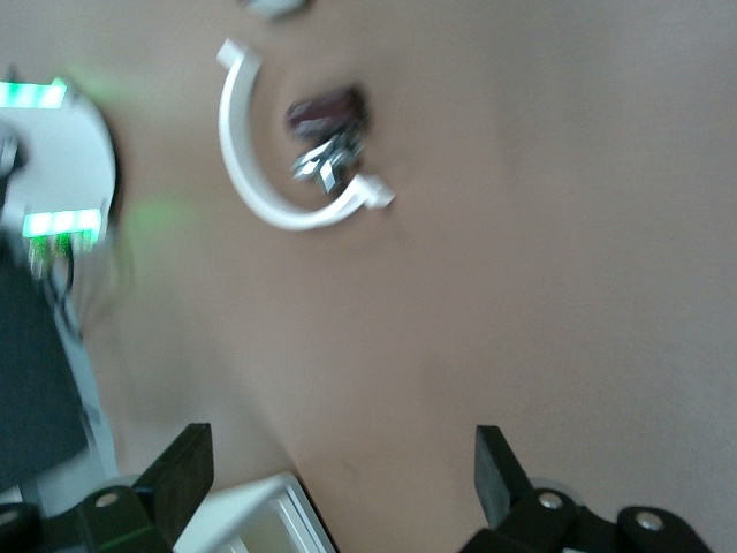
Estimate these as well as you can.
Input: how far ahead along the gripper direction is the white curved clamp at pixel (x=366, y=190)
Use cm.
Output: 17.4 cm
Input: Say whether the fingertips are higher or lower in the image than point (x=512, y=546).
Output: higher
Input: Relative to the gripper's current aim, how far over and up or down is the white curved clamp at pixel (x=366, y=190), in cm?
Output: 0.6 cm to the right, then 11.4 cm up
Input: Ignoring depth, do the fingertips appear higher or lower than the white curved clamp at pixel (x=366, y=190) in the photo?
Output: lower
